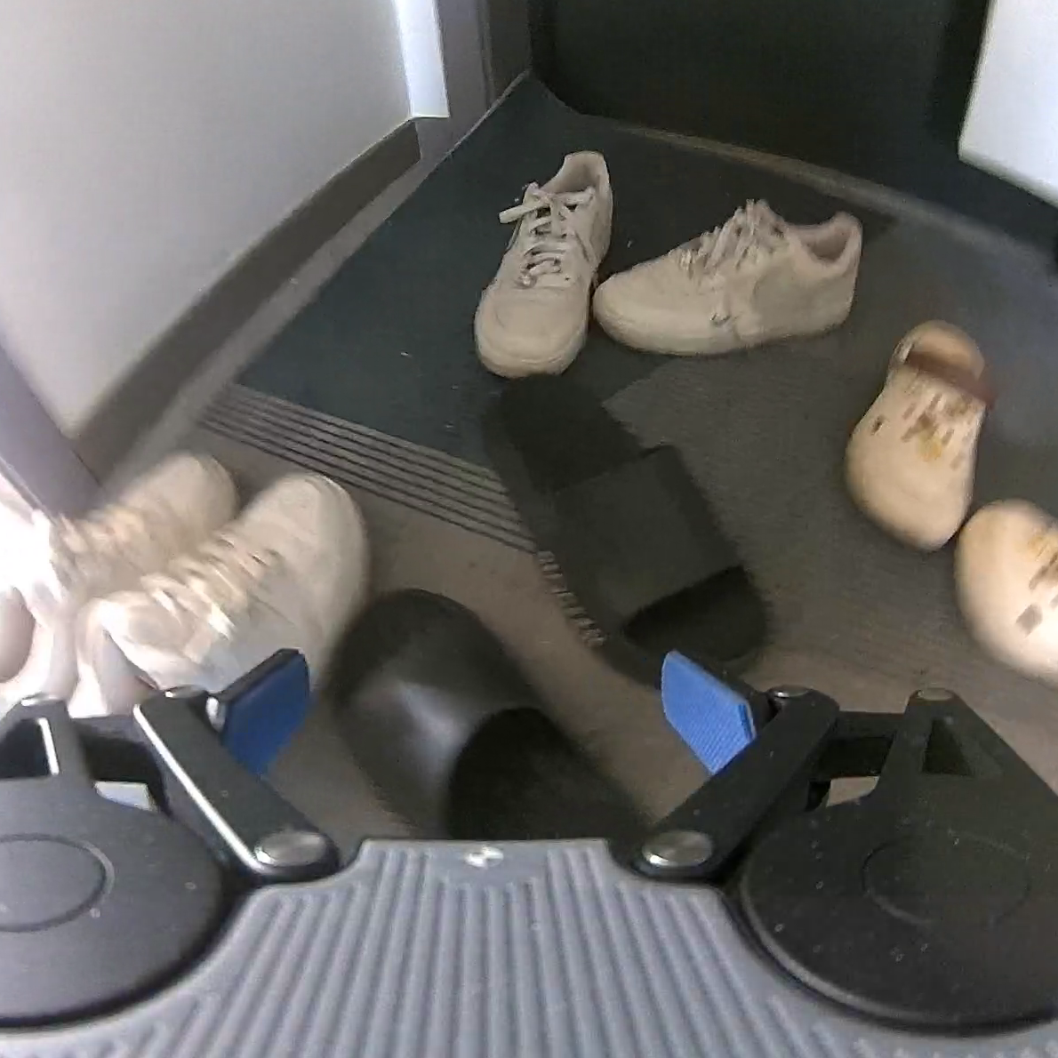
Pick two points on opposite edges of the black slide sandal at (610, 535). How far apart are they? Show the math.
Real size ≈ 11.2 cm
Edge pixels: (557, 567), (695, 485)
Apparent size = √((695 − 557)² + (567 − 485)²) = 161 px
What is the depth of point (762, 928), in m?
0.045
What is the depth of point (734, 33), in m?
0.686
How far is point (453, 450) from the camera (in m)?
0.526
